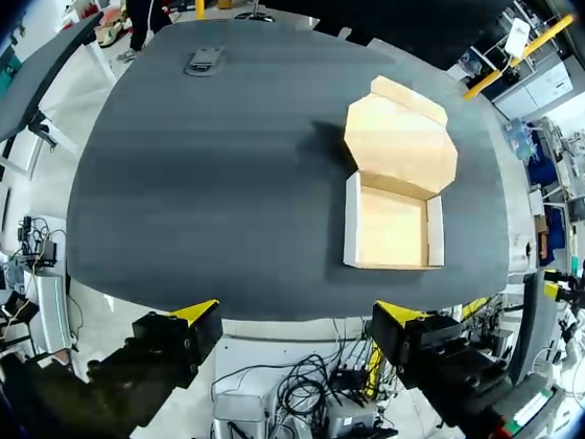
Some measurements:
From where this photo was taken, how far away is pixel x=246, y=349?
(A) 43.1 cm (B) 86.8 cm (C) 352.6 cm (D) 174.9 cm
(B)

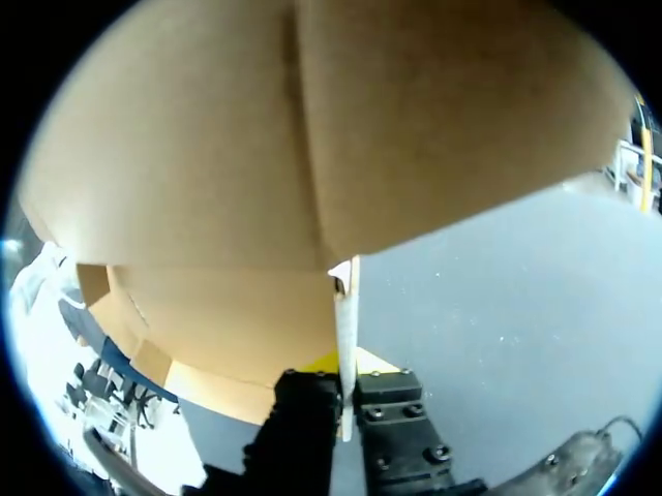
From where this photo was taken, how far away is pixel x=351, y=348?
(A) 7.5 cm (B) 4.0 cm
(A)

